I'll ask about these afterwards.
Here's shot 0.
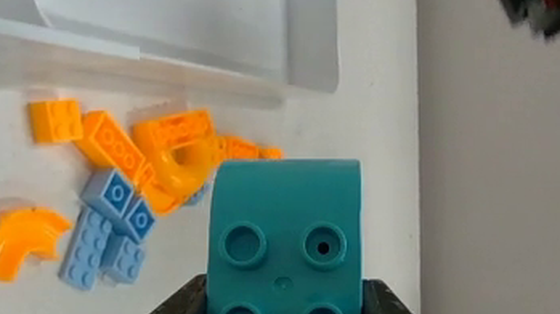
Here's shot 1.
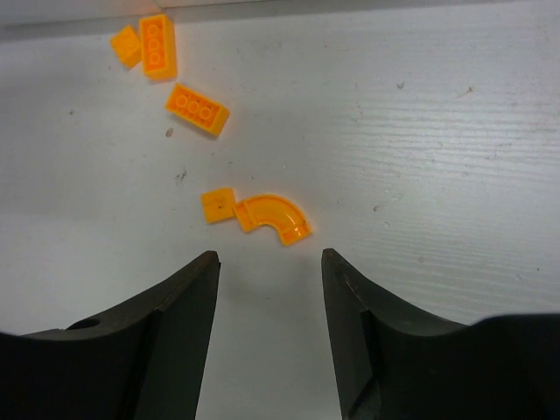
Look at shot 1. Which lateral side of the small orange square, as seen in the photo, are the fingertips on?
Right.
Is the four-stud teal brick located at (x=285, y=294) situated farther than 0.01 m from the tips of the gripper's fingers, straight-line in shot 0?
Yes.
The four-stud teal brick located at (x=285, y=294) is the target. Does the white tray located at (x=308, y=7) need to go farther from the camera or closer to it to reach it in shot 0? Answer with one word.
Closer.
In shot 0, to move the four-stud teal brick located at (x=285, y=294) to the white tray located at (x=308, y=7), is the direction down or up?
Up.
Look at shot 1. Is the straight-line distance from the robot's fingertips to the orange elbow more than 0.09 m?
No.
